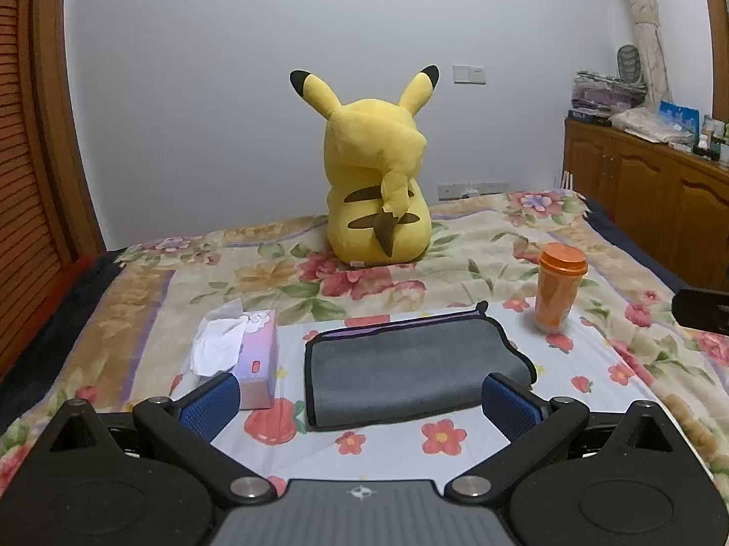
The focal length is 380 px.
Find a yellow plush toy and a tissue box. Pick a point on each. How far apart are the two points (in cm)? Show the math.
Yellow plush toy: at (375, 146), depth ≈ 68.5 cm
Tissue box: at (254, 371), depth ≈ 43.8 cm
Gap in the image plane ≈ 40.6 cm
Depth gap = 68.5 − 43.8 = 24.7 cm
Straight-line distance = √(gap in the image plane² + depth gap²) = √(40.6² + 24.7²) = 47.5 cm
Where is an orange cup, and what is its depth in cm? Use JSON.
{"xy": [562, 264], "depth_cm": 49.2}
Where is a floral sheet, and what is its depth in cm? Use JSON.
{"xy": [131, 349], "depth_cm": 56.3}
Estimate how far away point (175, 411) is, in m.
0.10
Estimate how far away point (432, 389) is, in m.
0.45
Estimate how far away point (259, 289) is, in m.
0.77
